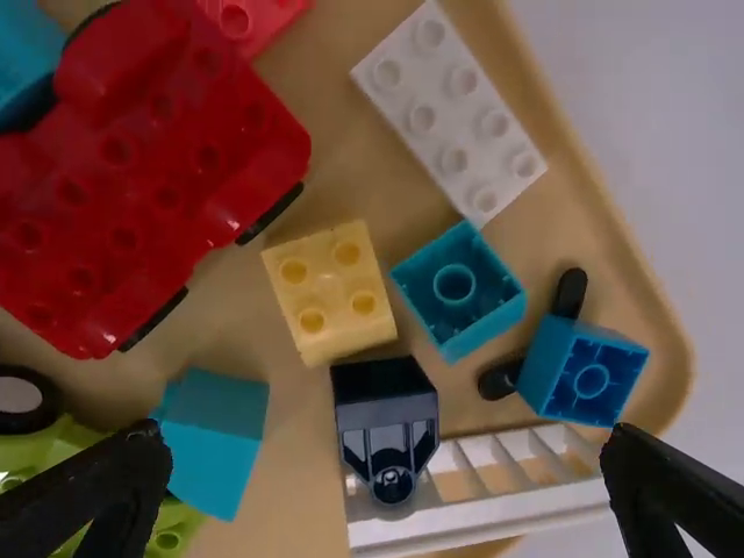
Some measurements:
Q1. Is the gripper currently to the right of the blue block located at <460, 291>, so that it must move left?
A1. no

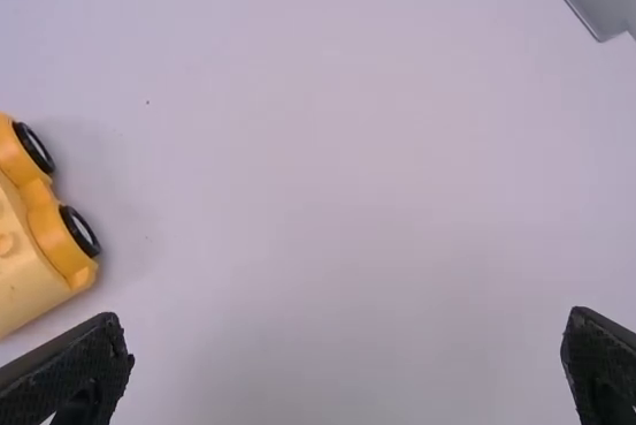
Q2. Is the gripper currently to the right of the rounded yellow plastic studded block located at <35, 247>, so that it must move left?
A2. yes

